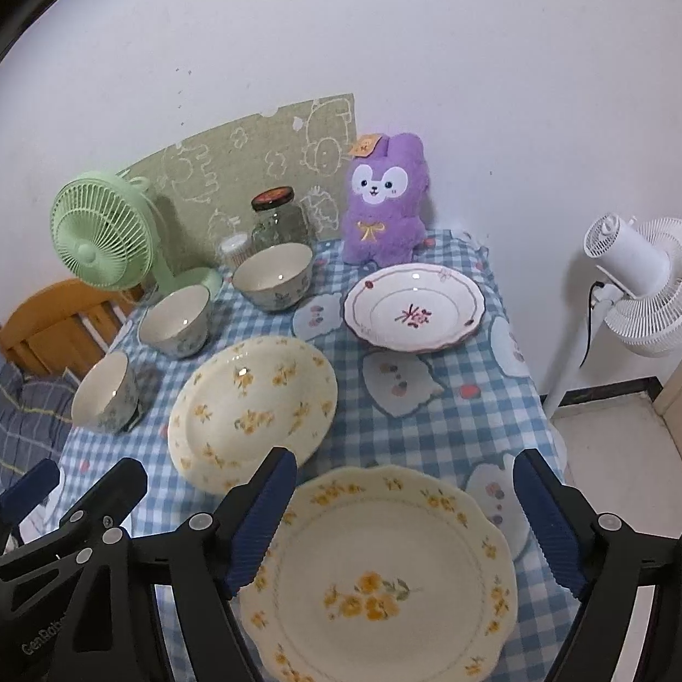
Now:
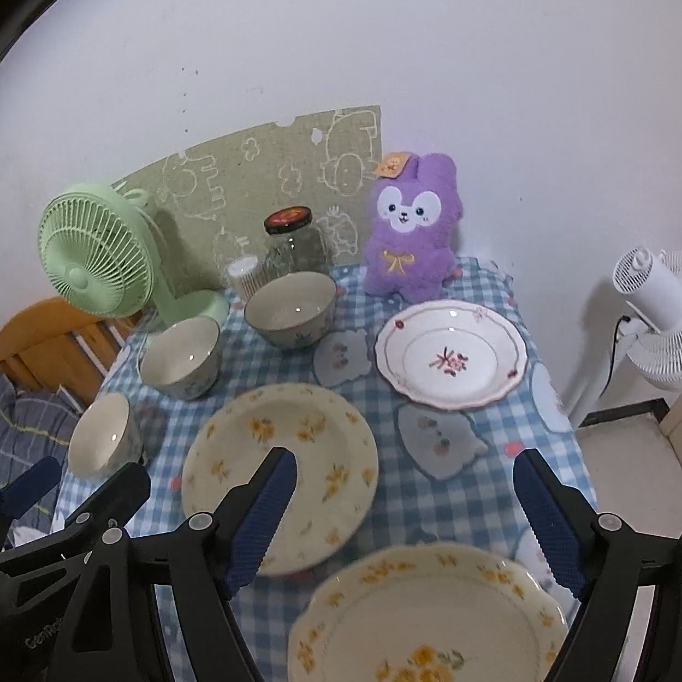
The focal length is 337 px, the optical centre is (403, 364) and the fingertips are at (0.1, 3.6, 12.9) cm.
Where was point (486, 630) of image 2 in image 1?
[431, 559]
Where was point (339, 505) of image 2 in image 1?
[301, 434]
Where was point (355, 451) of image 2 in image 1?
[318, 388]
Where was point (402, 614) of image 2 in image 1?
[350, 538]
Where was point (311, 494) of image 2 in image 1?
[279, 428]
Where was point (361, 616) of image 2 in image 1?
[312, 537]
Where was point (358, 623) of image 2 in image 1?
[309, 544]
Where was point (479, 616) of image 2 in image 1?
[424, 544]
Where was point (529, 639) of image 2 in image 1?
[473, 570]
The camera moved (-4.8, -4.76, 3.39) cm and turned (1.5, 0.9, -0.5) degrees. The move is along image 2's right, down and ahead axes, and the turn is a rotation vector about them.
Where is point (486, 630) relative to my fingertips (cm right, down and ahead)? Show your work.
Same point in image 1: (431, 559)
Lens distortion: too large to triangulate
Depth ≈ 19.8 cm
Right of the camera ≈ 6.6 cm
Down from the camera ≈ 20.9 cm
Offset = (right, down, depth) − fingertips = (6.6, 20.9, 19.8) − (0.1, 3.6, 12.9) = (6.5, 17.3, 6.9) cm
Between the fingers? no
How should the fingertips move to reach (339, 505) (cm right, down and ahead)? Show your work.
Same point in image 1: (301, 434)
Lens distortion: too large to triangulate
Depth ≈ 26.3 cm
Right of the camera ≈ -5.4 cm
Down from the camera ≈ 11.9 cm
Offset = (right, down, depth) − fingertips = (-5.4, 11.9, 26.3) − (0.1, 3.6, 12.9) = (-5.5, 8.3, 13.4) cm
Between the fingers? no
